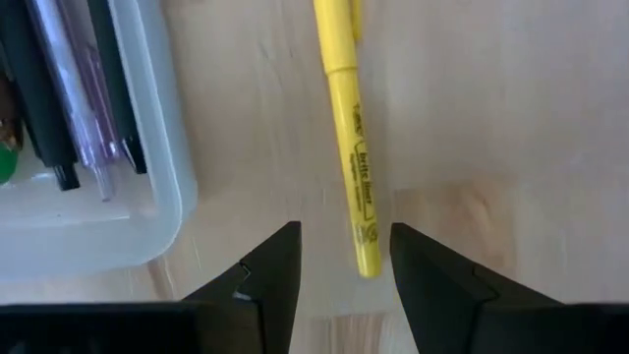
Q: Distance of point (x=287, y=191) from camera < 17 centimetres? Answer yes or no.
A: Yes.
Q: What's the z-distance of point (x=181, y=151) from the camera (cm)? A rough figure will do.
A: 11 centimetres.
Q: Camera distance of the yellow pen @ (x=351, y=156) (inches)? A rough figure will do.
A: 4 inches.
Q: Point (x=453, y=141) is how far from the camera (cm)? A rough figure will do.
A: 11 centimetres.
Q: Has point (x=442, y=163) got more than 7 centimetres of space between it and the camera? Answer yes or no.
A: Yes.
